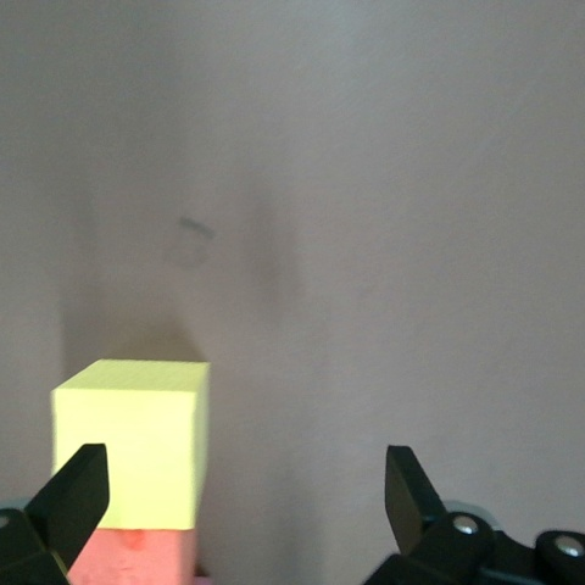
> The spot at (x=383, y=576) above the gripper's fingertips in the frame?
No
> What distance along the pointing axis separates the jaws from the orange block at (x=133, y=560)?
29 millimetres
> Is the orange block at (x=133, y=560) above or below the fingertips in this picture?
Below
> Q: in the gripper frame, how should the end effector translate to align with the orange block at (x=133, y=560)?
Left by 50 millimetres and down by 51 millimetres
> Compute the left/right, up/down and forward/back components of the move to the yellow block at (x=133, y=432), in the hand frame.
Left by 48 millimetres, up by 5 millimetres and forward by 29 millimetres
